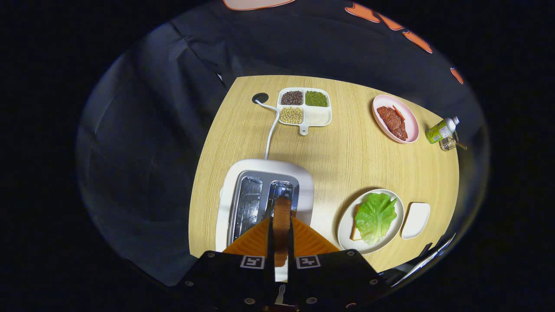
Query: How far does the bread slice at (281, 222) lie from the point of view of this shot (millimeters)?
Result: 114 mm.
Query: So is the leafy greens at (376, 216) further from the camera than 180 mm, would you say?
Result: Yes.
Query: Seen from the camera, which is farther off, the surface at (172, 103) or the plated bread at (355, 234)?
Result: The surface at (172, 103).
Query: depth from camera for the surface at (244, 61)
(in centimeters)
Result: 58.2 cm.
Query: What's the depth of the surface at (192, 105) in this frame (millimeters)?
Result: 642 mm.
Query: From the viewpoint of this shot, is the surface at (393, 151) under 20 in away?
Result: Yes.
